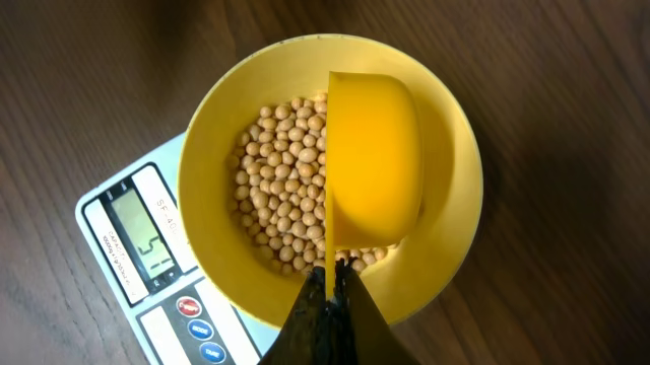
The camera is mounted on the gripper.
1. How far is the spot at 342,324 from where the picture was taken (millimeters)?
68
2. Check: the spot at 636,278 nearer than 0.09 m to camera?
no
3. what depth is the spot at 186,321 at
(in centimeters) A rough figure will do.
18
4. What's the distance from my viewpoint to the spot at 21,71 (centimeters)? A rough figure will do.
21
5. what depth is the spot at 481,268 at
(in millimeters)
205
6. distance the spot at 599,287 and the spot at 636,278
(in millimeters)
24
